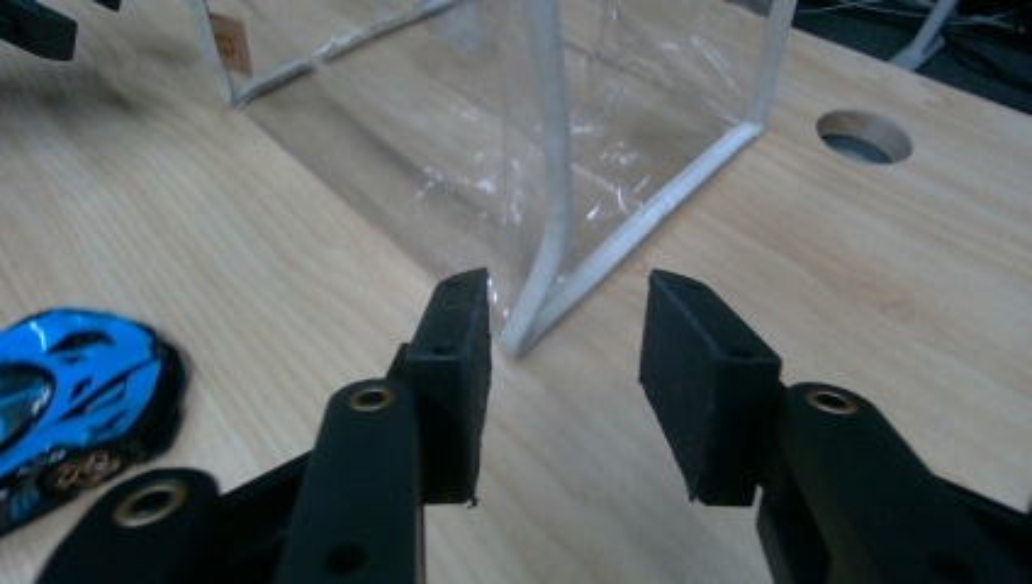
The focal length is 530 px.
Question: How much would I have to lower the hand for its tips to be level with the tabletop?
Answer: The drop is 0.09 m.

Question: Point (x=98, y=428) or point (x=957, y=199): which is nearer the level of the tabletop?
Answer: It's point (x=957, y=199).

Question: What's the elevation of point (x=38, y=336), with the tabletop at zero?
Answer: Its height is 0.02 m.

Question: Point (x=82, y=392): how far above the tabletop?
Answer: Its height is 0.02 m.

